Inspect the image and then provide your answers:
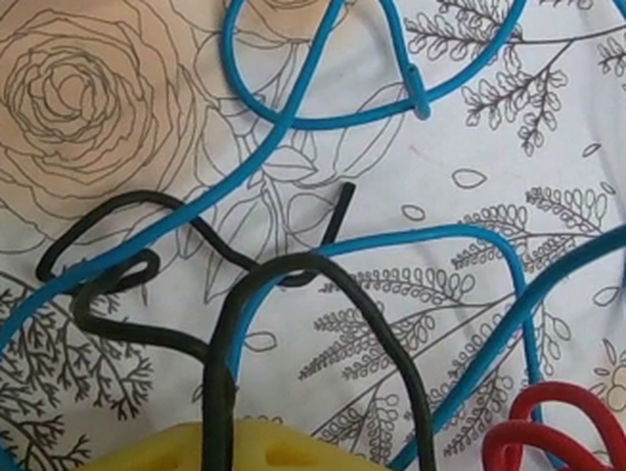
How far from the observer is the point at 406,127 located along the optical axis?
0.422 feet

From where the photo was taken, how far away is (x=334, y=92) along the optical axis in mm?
122

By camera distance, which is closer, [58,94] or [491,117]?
[58,94]

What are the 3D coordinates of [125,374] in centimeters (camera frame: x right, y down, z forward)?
(-2.7, 2.0, 10.5)

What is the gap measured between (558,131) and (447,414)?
5.6 cm

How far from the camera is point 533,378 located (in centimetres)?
13.8

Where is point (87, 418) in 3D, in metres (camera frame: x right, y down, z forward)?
(-0.031, 0.025, 0.102)

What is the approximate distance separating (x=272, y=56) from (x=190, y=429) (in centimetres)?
6.0

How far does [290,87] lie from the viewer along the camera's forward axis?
0.389ft

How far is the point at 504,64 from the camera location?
0.139 meters

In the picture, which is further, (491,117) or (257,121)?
(491,117)

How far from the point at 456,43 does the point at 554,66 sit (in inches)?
0.87

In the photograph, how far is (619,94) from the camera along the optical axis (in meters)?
0.152

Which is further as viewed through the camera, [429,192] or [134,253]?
[429,192]

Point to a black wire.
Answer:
[215, 380]

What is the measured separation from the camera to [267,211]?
11.6 cm

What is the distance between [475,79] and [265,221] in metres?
0.049

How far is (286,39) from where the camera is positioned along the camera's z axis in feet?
0.389
